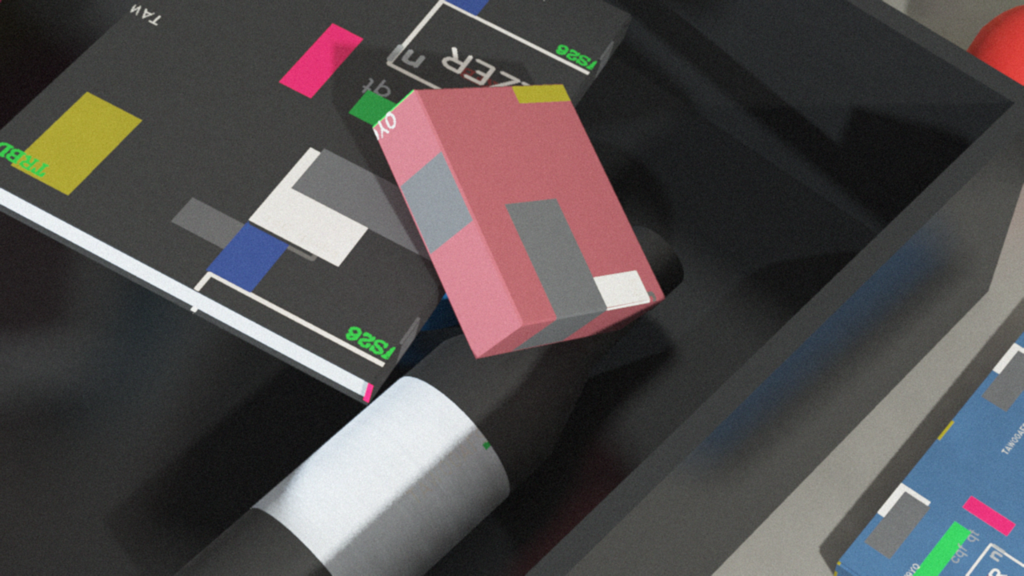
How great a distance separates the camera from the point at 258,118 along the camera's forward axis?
2.139ft

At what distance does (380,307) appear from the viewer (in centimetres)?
60.7

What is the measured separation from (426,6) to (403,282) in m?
0.150

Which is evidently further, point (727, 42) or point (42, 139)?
point (727, 42)

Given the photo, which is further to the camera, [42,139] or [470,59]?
[470,59]

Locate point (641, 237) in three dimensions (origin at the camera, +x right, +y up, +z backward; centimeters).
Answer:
(5.1, 2.0, -69.6)

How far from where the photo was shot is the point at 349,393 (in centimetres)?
59.4

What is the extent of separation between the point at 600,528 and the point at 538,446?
0.111m

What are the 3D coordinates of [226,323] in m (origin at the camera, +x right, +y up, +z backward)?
(-0.098, -0.012, -0.601)

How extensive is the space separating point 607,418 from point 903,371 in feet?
0.394

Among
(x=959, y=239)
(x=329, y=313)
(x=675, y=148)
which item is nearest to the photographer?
(x=329, y=313)

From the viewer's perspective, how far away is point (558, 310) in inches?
23.76

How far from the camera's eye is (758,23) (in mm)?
716

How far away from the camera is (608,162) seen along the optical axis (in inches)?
30.53

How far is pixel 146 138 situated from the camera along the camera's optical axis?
632 millimetres

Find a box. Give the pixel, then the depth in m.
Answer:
(517, 215), 0.613 m

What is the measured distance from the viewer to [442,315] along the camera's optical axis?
721 millimetres

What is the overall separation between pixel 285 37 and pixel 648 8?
171 mm
